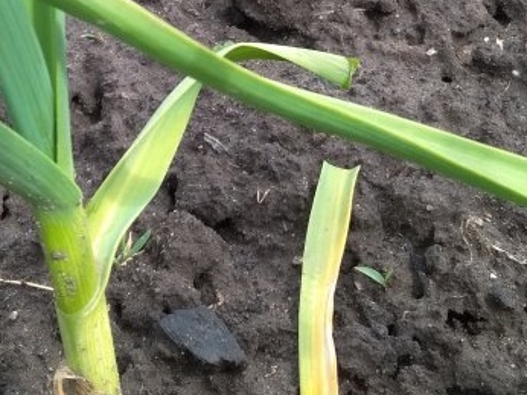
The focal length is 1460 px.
Prompt: Can you measure the small twig at (8, 281) to the surface at (389, 369), in centimetres? Reply in plain English.
Response: The surface at (389, 369) lies at a distance from the small twig at (8, 281) of about 14.8cm.

Prompt: In terms of depth, which comes first from the camera: the small twig at (8, 281) or the thick green stem at (90, 359)? Reply in plain English.
Response: Of the small twig at (8, 281) and the thick green stem at (90, 359), the lower depth value goes to the thick green stem.

Prompt: From the thick green stem at (90, 359), how far is the green leaf at (169, 138), in centimetres? Reply in plain English.
Response: Measured in 3D, the distance from the thick green stem at (90, 359) to the green leaf at (169, 138) is 7.5cm.

Prompt: What's the depth to the green leaf at (169, 138), in centimetres? Reply in plain English.
Response: The estimated depth of the green leaf at (169, 138) from the camera is 47.6cm.

Prompt: I'd like the distance from the camera to the pebble at (204, 336). Answer in centimetres. Reply in plain English.
Response: From the lens, the pebble at (204, 336) is about 53.9cm away.

Prompt: What's the distance to the surface at (294, 154) from the camera position, in centimetres? Reply in plain English.
Response: The scene depth at the surface at (294, 154) is 59.7cm.

Prompt: I need to know: is the surface at (389, 369) over 100cm from the camera?
Response: No

Prompt: Are the camera and the surface at (290, 148) less than 30cm apart?
Response: No

